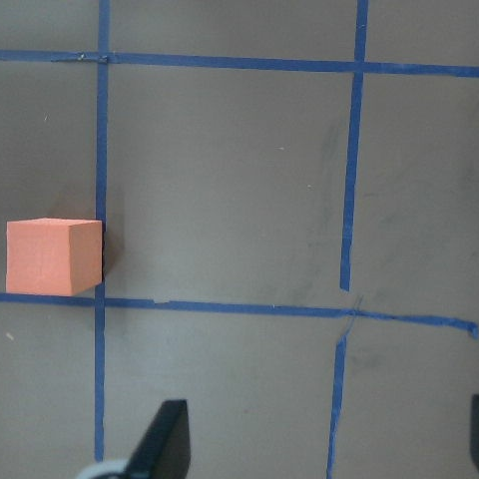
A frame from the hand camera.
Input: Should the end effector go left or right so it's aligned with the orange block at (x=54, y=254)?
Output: Left.
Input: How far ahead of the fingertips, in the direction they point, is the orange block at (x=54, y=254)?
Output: 244 millimetres.
